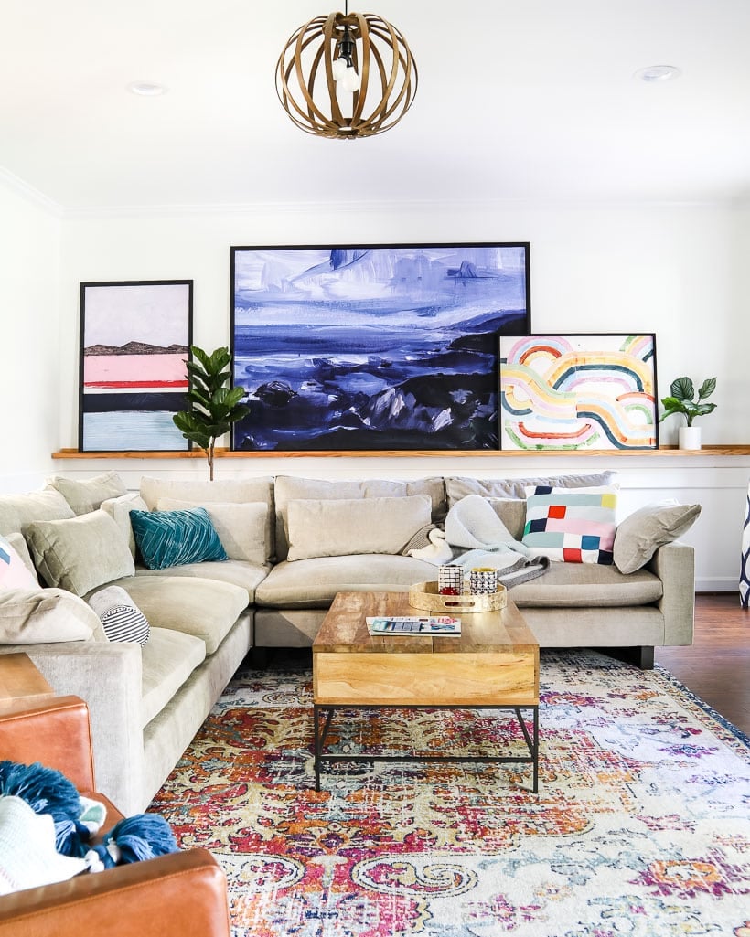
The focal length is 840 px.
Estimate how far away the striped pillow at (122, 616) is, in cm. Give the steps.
Endpoints: (109, 585), (142, 647)
Physical size ~ 21.5 cm
Apparent size = sqrt((142 - 109)**2 + (647 - 585)**2) = 70 px
Distance from the camera = focal length * physical size / apparent size = 840 * 21.5 / 70 = 258.0 cm
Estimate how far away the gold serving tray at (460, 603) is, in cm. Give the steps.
Endpoints: (408, 596), (507, 600)
Physical size ~ 36.2 cm
Apparent size = sqrt((507 - 408)**2 + (600 - 596)**2) = 99 px
Distance from the camera = focal length * physical size / apparent size = 840 * 36.2 / 99 = 307.2 cm
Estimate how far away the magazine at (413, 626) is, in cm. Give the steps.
Endpoints: (366, 625), (461, 626)
Physical size ~ 30.7 cm
Apparent size = sqrt((461 - 366)**2 + (626 - 625)**2) = 95 px
Distance from the camera = focal length * physical size / apparent size = 840 * 30.7 / 95 = 271.5 cm
